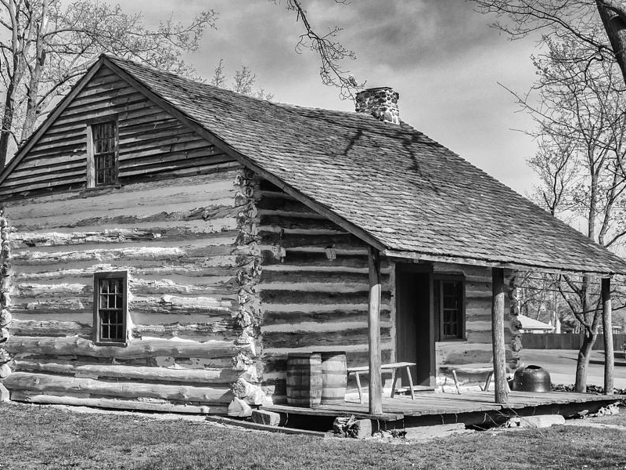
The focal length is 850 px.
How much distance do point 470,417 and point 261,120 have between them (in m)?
7.04

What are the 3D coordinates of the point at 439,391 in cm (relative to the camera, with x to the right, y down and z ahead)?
(247, 305, 1660)

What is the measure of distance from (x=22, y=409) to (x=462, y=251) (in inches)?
335

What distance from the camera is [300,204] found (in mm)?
14079

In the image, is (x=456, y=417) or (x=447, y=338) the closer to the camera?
(x=456, y=417)

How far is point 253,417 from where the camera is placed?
12.9 metres

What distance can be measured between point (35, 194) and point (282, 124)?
520 centimetres

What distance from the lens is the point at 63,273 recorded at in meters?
16.3

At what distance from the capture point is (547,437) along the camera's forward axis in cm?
1246

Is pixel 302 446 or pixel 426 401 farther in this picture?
pixel 426 401

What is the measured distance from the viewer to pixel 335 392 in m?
12.9

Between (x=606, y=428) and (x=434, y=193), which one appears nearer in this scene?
(x=606, y=428)

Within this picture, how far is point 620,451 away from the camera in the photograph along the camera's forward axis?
1128cm

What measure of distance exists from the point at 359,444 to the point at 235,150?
16.4 ft

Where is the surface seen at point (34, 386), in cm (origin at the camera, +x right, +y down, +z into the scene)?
(-538, 293, 1650)

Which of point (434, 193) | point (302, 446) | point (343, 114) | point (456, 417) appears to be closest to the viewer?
point (302, 446)

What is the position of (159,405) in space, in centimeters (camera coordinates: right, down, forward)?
(-259, 286, 1433)

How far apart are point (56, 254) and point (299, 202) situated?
5.35m

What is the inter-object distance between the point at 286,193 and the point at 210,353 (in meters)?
2.87

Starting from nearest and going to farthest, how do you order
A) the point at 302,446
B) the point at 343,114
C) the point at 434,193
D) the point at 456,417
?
the point at 302,446
the point at 456,417
the point at 434,193
the point at 343,114

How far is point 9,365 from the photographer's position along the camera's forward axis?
56.0ft

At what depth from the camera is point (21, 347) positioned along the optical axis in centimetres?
1697

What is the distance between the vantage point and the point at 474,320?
1767 centimetres
